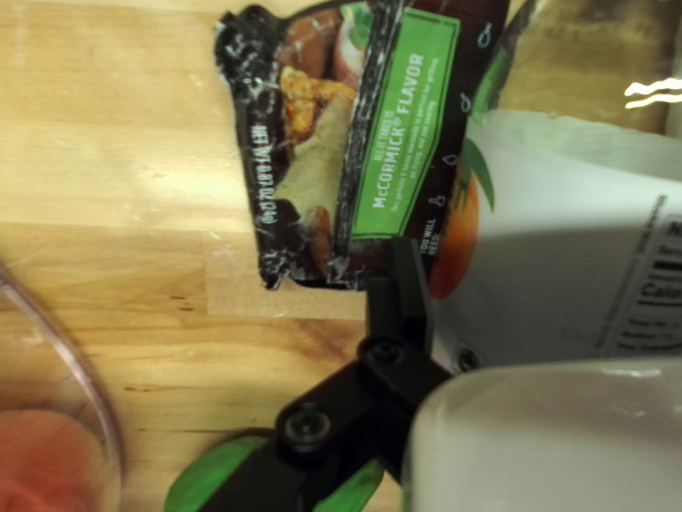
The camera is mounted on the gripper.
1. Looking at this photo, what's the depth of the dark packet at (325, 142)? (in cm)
15.4
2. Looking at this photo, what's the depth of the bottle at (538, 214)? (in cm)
10.6
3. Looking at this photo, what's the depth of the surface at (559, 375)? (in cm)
7.6
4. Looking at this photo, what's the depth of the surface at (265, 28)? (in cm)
14.0
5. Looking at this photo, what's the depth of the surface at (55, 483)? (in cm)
17.5
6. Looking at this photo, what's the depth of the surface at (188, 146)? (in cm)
16.8
